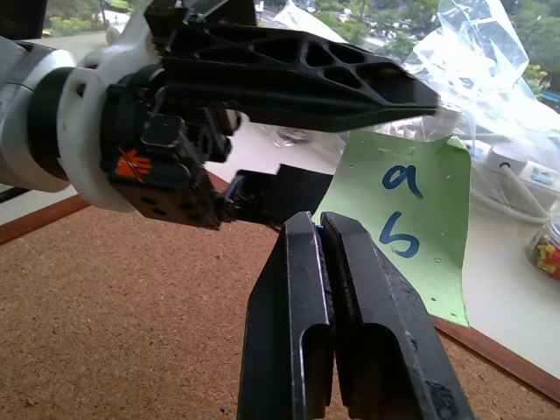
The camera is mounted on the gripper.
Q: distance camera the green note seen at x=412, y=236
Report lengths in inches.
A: Estimated at 4.5 inches.
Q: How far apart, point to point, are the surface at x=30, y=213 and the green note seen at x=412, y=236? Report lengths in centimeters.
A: Somewhere around 27.7 centimeters.
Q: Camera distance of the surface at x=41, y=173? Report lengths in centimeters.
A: It's about 13.6 centimeters away.
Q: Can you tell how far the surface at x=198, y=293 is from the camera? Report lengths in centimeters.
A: About 22.9 centimeters from the camera.
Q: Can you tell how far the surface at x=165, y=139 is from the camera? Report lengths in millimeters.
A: It's 110 millimeters away.
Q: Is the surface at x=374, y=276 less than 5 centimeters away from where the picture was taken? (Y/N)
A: N
